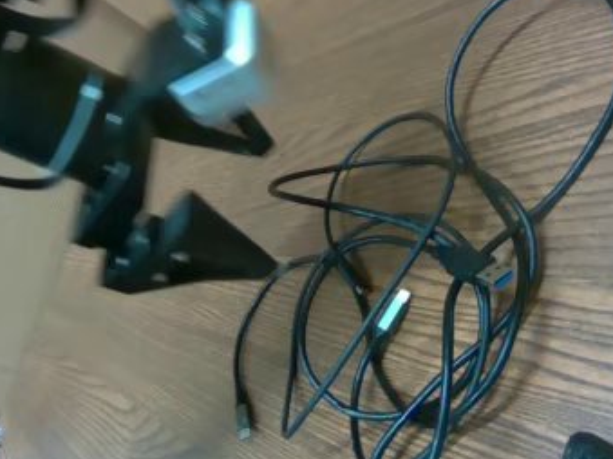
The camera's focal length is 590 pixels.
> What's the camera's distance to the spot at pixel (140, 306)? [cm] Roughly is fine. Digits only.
65
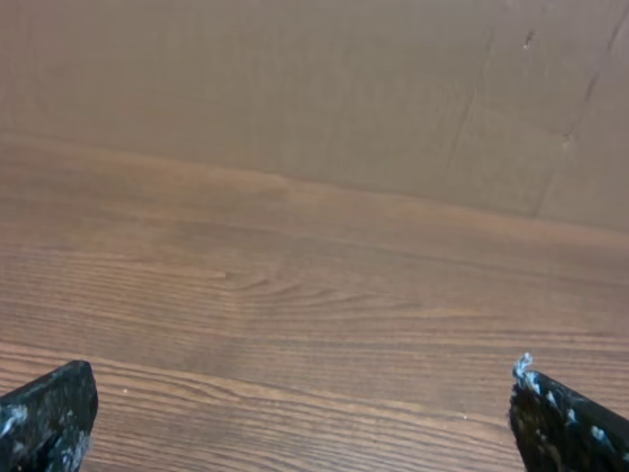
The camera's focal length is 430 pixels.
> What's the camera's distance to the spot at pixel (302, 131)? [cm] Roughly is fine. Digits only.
60
